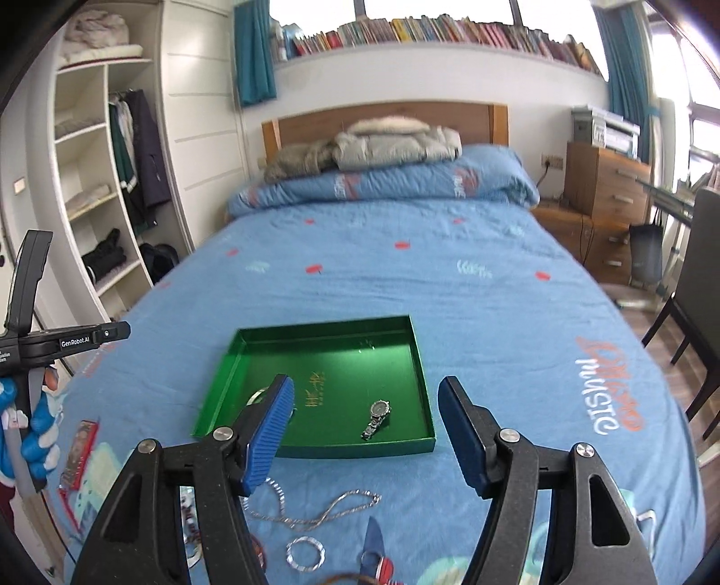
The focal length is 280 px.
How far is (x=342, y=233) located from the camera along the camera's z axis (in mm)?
874

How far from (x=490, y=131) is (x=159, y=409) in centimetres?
187.9

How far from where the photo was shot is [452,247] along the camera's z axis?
724 millimetres

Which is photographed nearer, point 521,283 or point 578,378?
point 578,378

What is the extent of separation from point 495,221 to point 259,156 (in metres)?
1.645

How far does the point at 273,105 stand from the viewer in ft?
4.721

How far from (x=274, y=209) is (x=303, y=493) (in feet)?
4.273

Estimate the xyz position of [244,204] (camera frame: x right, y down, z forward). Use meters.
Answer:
(-0.639, -0.536, 1.276)

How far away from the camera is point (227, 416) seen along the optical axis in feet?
1.098

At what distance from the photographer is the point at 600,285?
51.51 inches

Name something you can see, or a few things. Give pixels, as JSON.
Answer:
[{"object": "silver chain necklace", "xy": [323, 517]}]

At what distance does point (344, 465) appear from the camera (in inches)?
10.80

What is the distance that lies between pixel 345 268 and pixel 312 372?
12.80 inches

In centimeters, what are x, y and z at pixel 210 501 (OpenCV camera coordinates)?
(-3.7, 4.6, 4.6)

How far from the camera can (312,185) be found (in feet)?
3.985

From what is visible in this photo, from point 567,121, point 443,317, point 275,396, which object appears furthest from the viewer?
point 567,121

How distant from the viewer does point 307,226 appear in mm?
983

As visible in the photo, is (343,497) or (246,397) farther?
(246,397)
